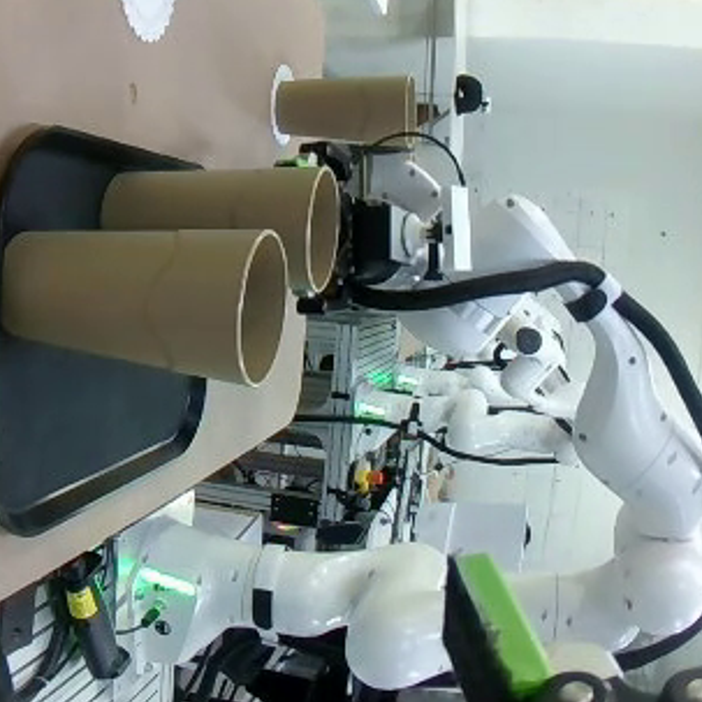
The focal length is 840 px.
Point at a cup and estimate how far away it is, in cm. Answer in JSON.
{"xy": [191, 302], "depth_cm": 42.7}
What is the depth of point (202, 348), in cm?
43.0
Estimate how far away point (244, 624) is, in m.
1.02
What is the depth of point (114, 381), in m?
0.64
